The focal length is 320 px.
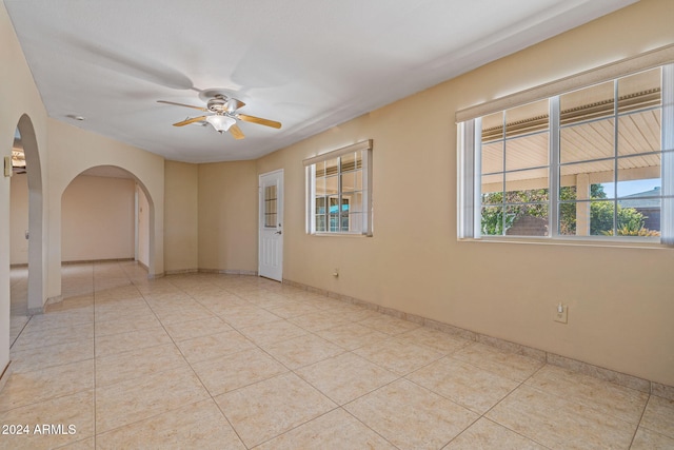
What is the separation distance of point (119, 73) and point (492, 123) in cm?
357

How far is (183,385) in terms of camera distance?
7.04 ft

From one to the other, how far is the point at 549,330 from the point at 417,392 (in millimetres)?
1238

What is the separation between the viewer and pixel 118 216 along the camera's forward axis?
910cm

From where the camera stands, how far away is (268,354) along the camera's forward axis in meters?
2.66

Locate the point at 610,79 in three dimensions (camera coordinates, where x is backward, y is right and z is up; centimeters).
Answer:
(-219, 189, 101)

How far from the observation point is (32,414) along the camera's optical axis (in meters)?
1.80

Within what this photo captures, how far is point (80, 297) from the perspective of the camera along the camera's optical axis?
4664 millimetres

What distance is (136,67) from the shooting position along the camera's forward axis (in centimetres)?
293

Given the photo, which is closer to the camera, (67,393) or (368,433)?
(368,433)

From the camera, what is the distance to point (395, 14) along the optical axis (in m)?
2.25

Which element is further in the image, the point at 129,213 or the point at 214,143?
the point at 129,213

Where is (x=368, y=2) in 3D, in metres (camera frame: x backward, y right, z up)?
(-2.14, 0.21, 1.50)

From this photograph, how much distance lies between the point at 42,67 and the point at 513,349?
195 inches

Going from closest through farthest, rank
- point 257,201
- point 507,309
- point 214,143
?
point 507,309 < point 214,143 < point 257,201

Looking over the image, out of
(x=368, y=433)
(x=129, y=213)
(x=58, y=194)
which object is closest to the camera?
(x=368, y=433)

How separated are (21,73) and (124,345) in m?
2.48

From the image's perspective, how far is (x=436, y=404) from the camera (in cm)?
194

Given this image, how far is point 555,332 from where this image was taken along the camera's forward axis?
245 centimetres

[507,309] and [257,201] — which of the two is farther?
[257,201]

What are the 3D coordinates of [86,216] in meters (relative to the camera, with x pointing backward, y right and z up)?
(-8.66, -6.85, 0.23)

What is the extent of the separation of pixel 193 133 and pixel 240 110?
4.56 ft

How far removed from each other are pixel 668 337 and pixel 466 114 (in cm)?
219
